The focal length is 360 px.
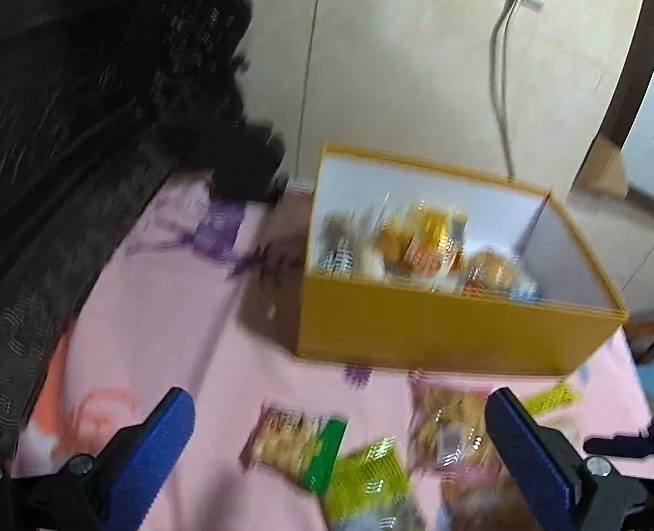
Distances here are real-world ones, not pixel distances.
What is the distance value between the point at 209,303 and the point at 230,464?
17.6 cm

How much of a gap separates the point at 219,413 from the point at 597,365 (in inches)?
18.07

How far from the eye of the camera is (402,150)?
1.740 ft

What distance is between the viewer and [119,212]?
35.6 cm

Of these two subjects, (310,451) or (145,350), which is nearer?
(310,451)

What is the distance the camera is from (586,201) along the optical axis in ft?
1.76

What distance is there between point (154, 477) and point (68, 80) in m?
0.36

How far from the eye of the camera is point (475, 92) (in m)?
0.45

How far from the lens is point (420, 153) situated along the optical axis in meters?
0.53

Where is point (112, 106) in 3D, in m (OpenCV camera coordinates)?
(-0.254, -0.191, 0.344)

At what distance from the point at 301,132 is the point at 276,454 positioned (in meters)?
0.45

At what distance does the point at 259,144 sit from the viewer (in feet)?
1.48

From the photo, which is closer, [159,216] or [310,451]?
[310,451]

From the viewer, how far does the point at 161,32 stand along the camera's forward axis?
0.34 metres

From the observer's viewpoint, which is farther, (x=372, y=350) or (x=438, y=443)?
(x=372, y=350)

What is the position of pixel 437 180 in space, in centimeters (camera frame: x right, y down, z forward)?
(14.1, -11.0, 44.1)

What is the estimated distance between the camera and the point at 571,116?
0.44 metres

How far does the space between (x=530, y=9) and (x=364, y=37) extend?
0.798 feet

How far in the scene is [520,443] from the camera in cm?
8.1

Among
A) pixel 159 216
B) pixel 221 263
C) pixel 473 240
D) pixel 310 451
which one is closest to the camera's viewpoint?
pixel 310 451

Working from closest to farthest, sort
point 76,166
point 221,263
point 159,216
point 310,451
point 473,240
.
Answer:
point 310,451
point 76,166
point 221,263
point 159,216
point 473,240

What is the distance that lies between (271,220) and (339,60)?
245 mm

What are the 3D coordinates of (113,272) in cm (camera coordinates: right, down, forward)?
(-25.4, 0.5, 37.7)
